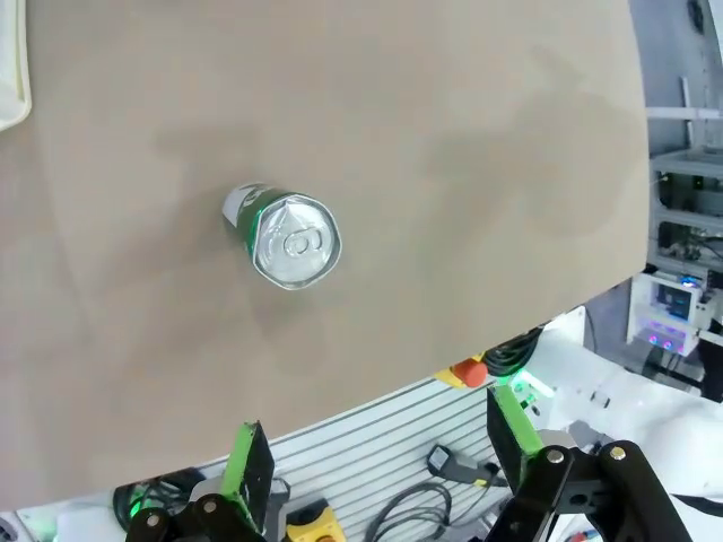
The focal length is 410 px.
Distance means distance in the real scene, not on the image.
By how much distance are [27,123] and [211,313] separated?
0.737 feet

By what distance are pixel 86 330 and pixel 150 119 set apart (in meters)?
0.177

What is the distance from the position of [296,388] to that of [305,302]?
0.091m

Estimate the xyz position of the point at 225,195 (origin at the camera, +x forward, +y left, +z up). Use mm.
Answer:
(317, 105, 69)

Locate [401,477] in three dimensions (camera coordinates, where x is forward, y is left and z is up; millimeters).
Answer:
(670, -83, -351)

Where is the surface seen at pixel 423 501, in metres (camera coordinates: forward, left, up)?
(0.723, -0.135, -0.439)

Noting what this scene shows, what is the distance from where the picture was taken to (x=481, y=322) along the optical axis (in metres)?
0.503

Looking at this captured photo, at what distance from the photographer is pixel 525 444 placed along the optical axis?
100mm

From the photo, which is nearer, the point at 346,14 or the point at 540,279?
the point at 346,14

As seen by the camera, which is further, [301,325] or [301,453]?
[301,453]

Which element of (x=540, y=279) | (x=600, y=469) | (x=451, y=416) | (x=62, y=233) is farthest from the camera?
(x=451, y=416)

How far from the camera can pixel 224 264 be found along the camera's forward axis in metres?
0.331

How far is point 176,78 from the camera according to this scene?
0.273 metres

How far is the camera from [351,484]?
627 mm

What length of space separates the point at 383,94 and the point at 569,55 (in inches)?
13.19

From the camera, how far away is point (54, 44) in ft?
0.707

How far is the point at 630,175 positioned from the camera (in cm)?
61.9

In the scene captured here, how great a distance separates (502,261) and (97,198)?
0.445 m

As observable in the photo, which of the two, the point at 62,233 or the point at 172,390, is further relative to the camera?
the point at 172,390

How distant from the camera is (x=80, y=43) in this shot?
0.226 metres

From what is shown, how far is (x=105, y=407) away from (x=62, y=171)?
0.203 m

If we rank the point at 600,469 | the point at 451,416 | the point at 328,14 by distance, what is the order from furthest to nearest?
the point at 451,416, the point at 328,14, the point at 600,469

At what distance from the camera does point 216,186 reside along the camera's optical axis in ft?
1.023
